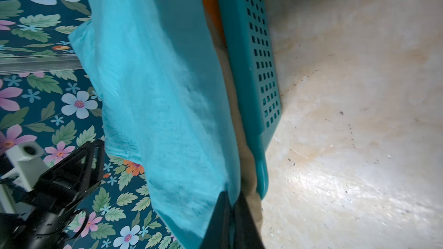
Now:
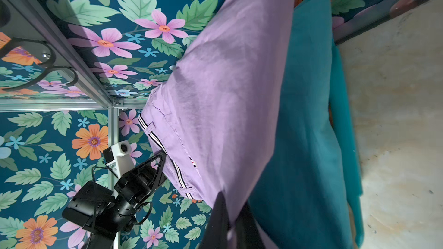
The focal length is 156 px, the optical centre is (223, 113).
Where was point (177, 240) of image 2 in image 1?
[123, 216]
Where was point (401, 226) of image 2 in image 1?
[314, 154]
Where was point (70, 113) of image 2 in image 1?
out of view
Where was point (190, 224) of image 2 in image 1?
[136, 197]
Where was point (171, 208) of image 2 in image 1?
[106, 188]
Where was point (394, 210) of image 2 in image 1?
[309, 139]
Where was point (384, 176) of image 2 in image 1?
[301, 106]
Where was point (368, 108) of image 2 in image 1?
[288, 24]
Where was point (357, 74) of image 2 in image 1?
out of view
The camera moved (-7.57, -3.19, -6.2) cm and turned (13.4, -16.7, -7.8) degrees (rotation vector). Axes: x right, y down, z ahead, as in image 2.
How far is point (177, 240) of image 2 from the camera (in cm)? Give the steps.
In image 1: (123, 216)
Lens distortion: small, but non-square pixels can throw off triangulation
Estimated depth ~ 68.5 cm
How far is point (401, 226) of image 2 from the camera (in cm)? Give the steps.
In image 1: (314, 154)
Lens distortion: small, but non-square pixels can throw off triangulation
Estimated depth ~ 19.3 cm
